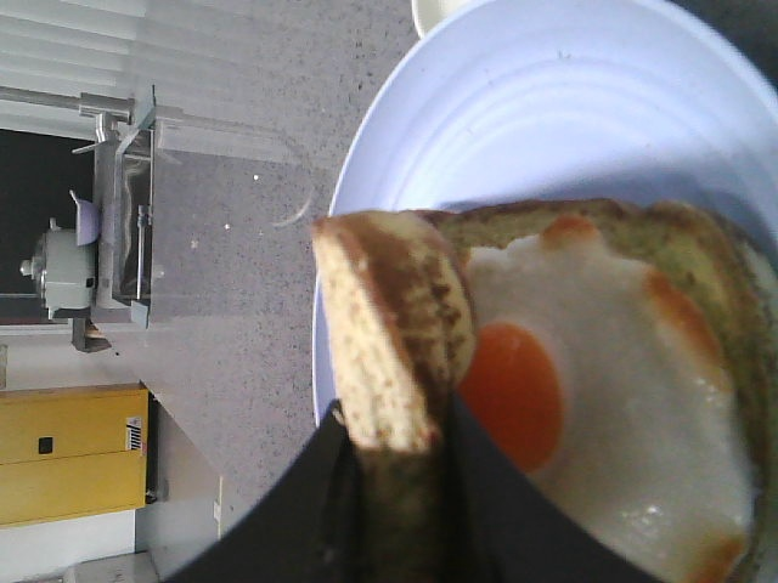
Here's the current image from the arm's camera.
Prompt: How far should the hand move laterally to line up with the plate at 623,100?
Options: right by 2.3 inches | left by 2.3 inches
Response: right by 2.3 inches

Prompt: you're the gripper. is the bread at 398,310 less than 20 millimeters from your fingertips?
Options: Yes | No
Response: No

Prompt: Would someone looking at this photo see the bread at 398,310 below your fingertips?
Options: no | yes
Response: no

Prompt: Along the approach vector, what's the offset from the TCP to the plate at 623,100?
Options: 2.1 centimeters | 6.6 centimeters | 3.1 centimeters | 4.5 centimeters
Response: 6.6 centimeters

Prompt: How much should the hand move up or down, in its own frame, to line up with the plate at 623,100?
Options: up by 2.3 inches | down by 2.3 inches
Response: up by 2.3 inches

